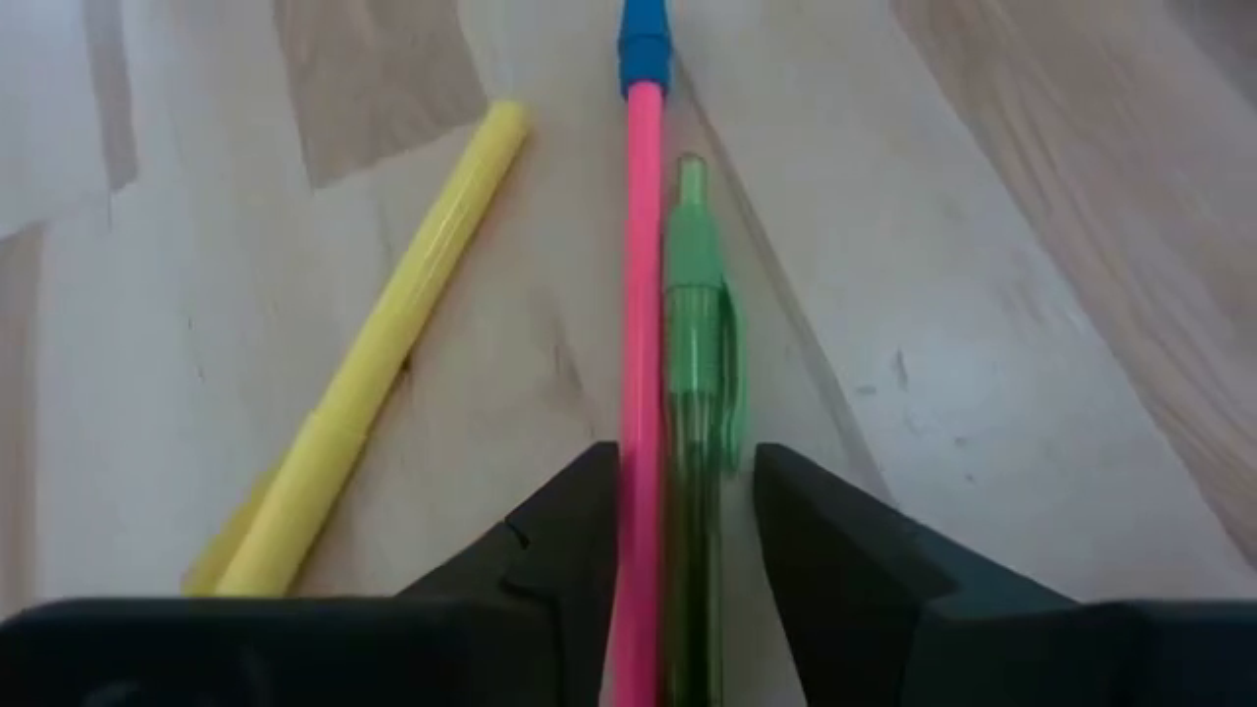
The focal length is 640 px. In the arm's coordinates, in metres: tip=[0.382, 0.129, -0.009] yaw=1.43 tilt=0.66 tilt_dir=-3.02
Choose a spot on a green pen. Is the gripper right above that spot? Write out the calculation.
Green pen: at (696, 372)
Where the gripper would land: (690, 464)
Error right in the image: about 0.002 m
Error up in the image: about 0.015 m
Image right, in the arm's axes = (cos(yaw), sin(yaw)) = (cos(1.43), sin(1.43)) = (0.140, 0.990)
Image up, in the arm's axes = (-sin(yaw), cos(yaw)) = (-0.990, 0.140)
Move = error right * image right + error up * image up = 0.002 * (0.140, 0.990) + 0.015 * (-0.990, 0.140) = (-0.015, 0.004) m
New position = tip + move = (0.382, 0.129) + (-0.015, 0.004) = (0.367, 0.133) m
Distance to move = sqrt((-0.015)^2 + 0.004^2) = 0.016 m
Lined up (within 0.02 m)? 0.016 < 0.02, so yes
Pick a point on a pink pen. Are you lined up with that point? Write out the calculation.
Pink pen: at (639, 334)
Where the gripper would land: (690, 464)
Error right in the image: about -0.008 m
Error up in the image: about 0.024 m
Image right, in the arm's axes = (cos(yaw), sin(yaw)) = (cos(1.43), sin(1.43)) = (0.140, 0.990)
Image up, in the arm's axes = (-sin(yaw), cos(yaw)) = (-0.990, 0.140)
Move = error right * image right + error up * image up = -0.008 * (0.140, 0.990) + 0.024 * (-0.990, 0.140) = (-0.025, -0.005) m
New position = tip + move = (0.382, 0.129) + (-0.025, -0.005) = (0.357, 0.124) m
Distance to move = sqrt((-0.025)^2 + (-0.005)^2) = 0.025 m
Lined up (within 0.02 m)? 0.025 >= 0.02, so no
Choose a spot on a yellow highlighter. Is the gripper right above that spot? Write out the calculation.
Yellow highlighter: at (374, 372)
Where the gripper would land: (690, 464)
Error right in the image: about -0.062 m
Error up in the image: about 0.018 m
Image right, in the arm's axes = (cos(yaw), sin(yaw)) = (cos(1.43), sin(1.43)) = (0.140, 0.990)
Image up, in the arm's axes = (-sin(yaw), cos(yaw)) = (-0.990, 0.140)
Move = error right * image right + error up * image up = -0.062 * (0.140, 0.990) + 0.018 * (-0.990, 0.140) = (-0.026, -0.059) m
New position = tip + move = (0.382, 0.129) + (-0.026, -0.059) = (0.356, 0.070) m
Distance to move = sqrt((-0.026)^2 + (-0.059)^2) = 0.064 m
Lined up (within 0.02 m)? 0.064 >= 0.02, so no
